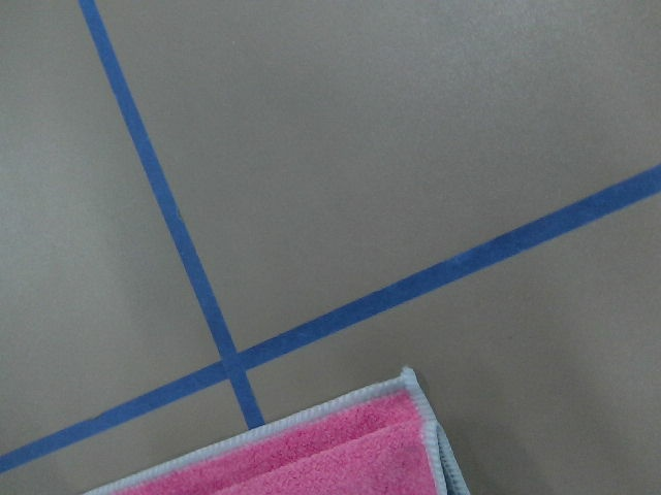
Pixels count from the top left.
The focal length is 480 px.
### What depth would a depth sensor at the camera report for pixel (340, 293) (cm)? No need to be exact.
23

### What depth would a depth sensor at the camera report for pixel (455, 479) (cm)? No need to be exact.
21

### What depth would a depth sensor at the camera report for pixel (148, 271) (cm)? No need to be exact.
27

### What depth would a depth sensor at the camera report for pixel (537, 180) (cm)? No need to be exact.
20

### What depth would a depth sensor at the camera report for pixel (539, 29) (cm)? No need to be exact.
21

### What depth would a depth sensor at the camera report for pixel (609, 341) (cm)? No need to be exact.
20

